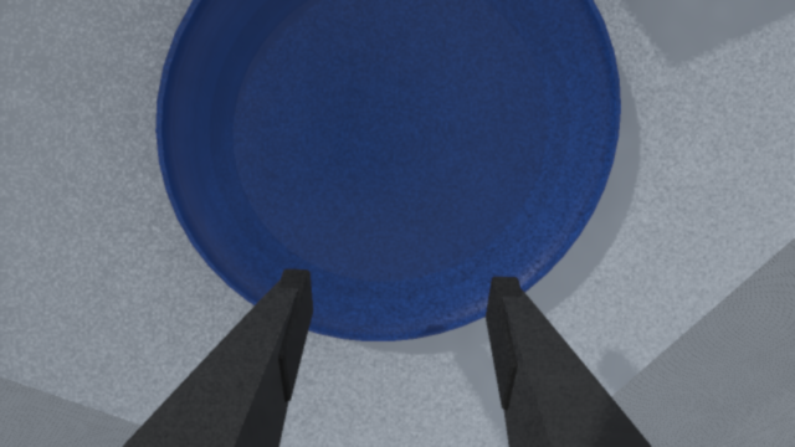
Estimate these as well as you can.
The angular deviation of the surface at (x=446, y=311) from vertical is 53 degrees.
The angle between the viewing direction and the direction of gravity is 29 degrees.
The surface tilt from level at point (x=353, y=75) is 0 degrees.
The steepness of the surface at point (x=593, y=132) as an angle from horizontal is 36 degrees.
